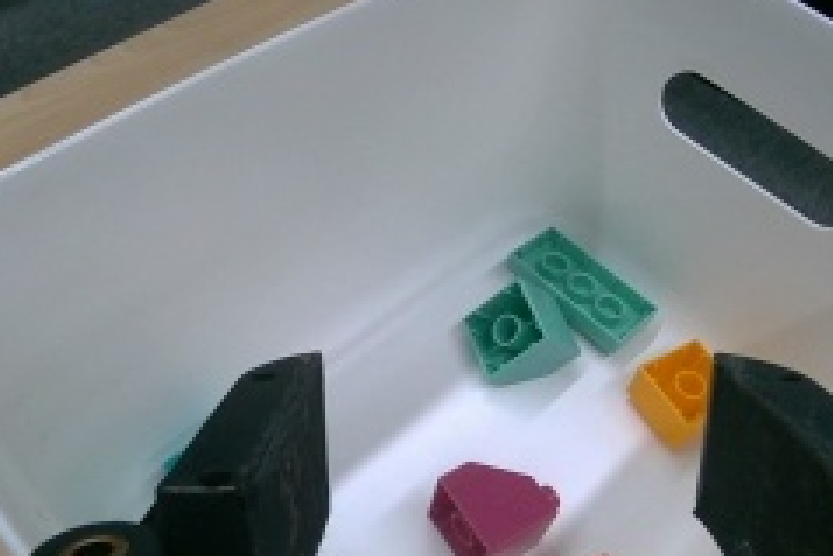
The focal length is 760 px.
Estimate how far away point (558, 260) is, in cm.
34.4
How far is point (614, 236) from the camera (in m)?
0.34
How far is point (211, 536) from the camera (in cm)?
7.1
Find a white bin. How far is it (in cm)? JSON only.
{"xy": [295, 208], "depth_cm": 24.5}
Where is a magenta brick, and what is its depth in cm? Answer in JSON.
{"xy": [495, 508], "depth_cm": 25.3}
